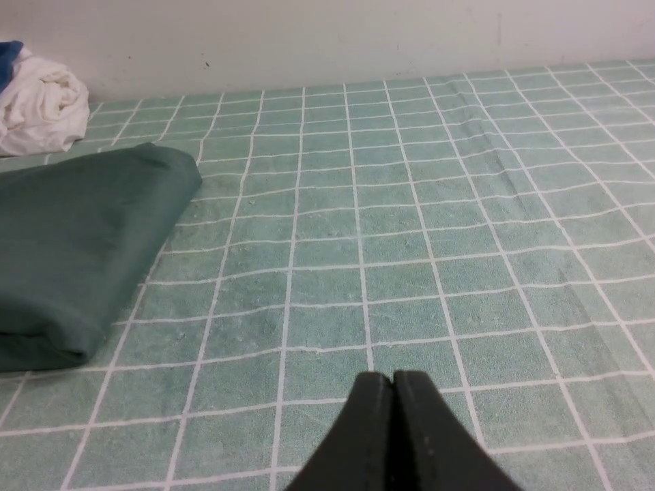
Pixel (531, 414) has a depth from the camera of 29 centimetres.
In this image, pixel (226, 243) is behind pixel (188, 444) by roughly 15 centimetres.
Given pixel (120, 41) and pixel (60, 462), the farther one from the lens is pixel (120, 41).
Checking pixel (168, 350) against pixel (117, 140), the one with less depth is pixel (168, 350).
Pixel (226, 243) and pixel (60, 462) sit about 19 centimetres from each other.
Going straight from pixel (188, 444) to pixel (117, 140) covers 43 centimetres.
